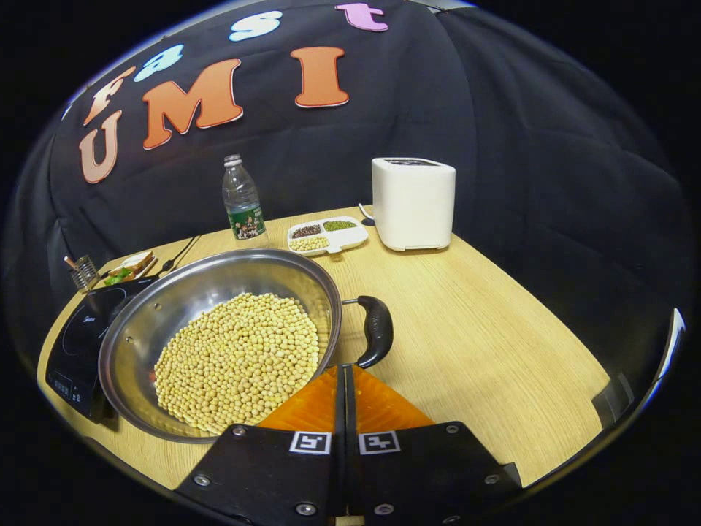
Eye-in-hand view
**how far behind the spot at (510, 381), depth-wise, is the pot seen at (217, 340)?**
6.9cm

**How big is the depth gap between the spot at (176, 290) and the spot at (213, 414)?**
10.9cm

**Tell me the distance from the viewpoint to the spot at (401, 405).**
8.7cm

**Given the spot at (491, 185) and the spot at (404, 423), return the one farther from the camera.**
the spot at (491, 185)

**Is the camera more than 200cm away from the spot at (342, 191)?**
no

**Now find how far the pot seen at (217, 340) is from the spot at (342, 191).**
58.0cm

**Report the point-to-point distance between the spot at (213, 414) and the spot at (404, 423).**
16.7cm

